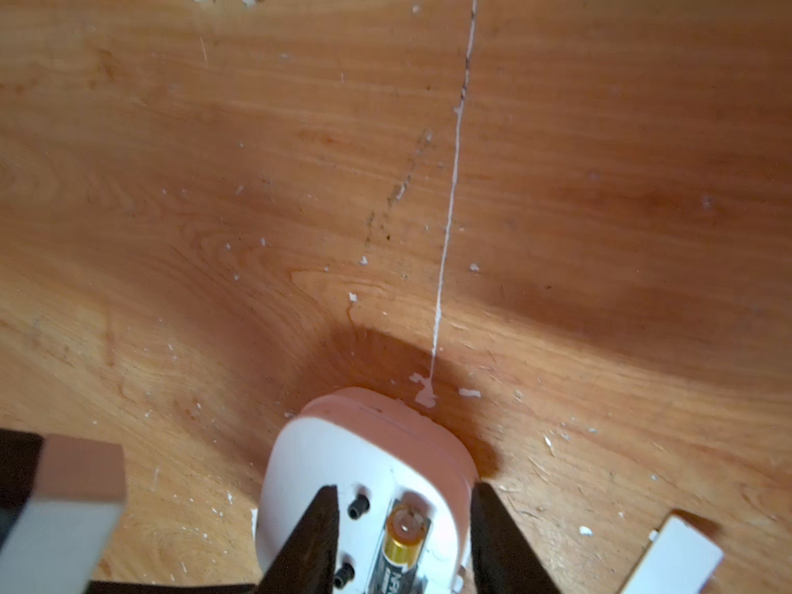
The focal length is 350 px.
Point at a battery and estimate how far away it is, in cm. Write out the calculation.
Location: (393, 576)
Edges: (376, 561), (415, 571)
Apparent size = √((415 − 376)² + (571 − 561)²) = 40 px
Actual size ≈ 1.5 cm
Depth = focal length × actual size ÷ apparent size = 350 × 1.5 ÷ 40 = 13.1 cm
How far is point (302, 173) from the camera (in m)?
0.189
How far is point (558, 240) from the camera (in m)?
0.144
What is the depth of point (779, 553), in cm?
12.3
